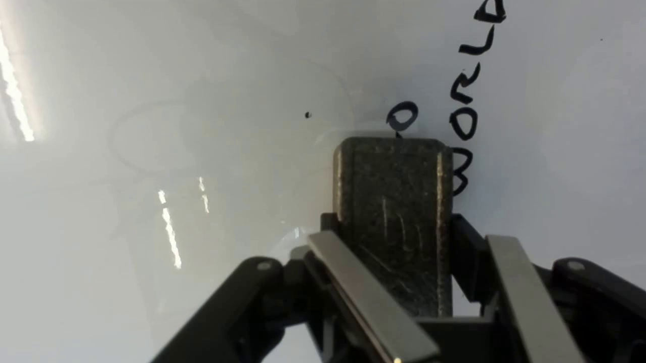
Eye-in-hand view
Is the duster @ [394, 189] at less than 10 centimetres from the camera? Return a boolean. False
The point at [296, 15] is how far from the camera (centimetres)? 16.9 centimetres
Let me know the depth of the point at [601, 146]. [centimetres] 21.0 centimetres
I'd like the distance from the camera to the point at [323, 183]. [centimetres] 18.8 centimetres
